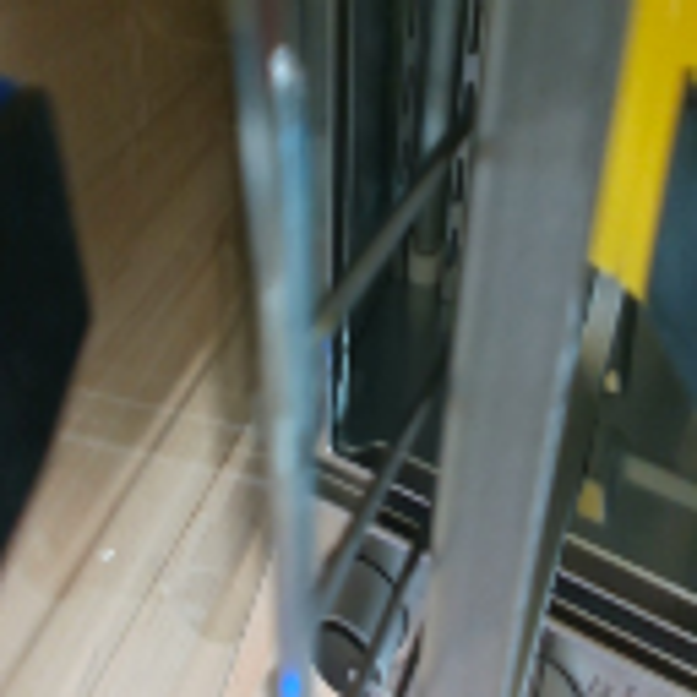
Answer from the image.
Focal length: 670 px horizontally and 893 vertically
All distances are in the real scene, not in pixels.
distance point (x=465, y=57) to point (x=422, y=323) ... 87 millimetres.
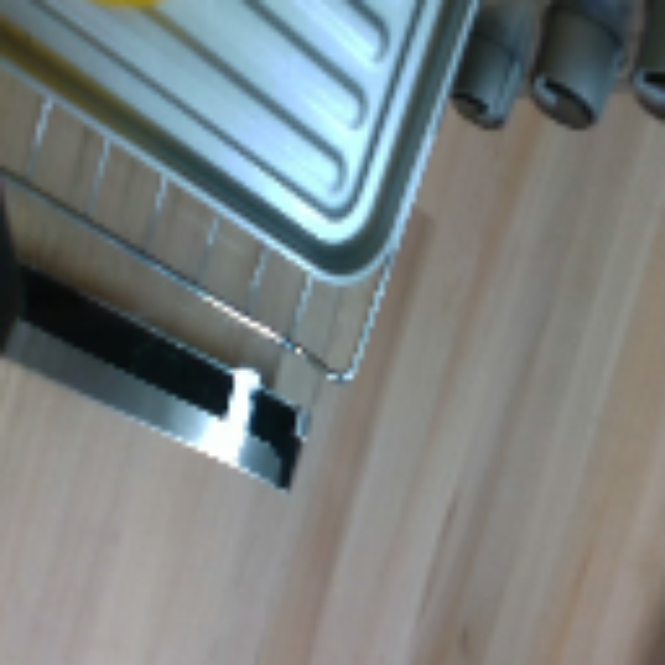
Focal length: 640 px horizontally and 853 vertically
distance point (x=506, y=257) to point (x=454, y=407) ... 75 millimetres.
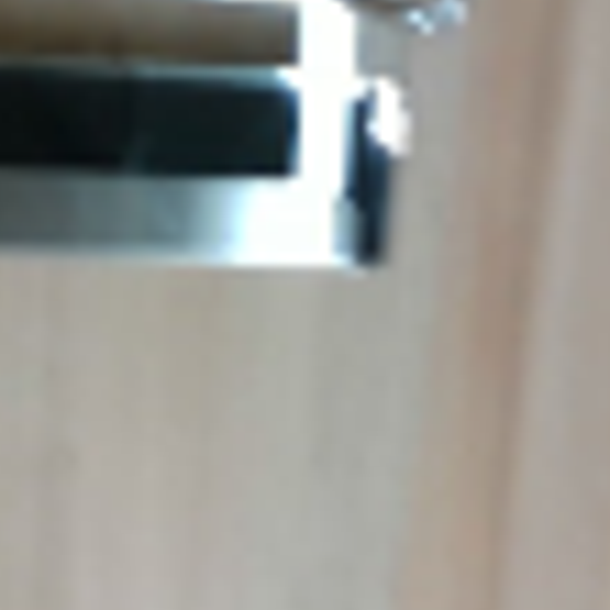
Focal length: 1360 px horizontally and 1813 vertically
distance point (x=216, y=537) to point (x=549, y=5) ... 134 millimetres.
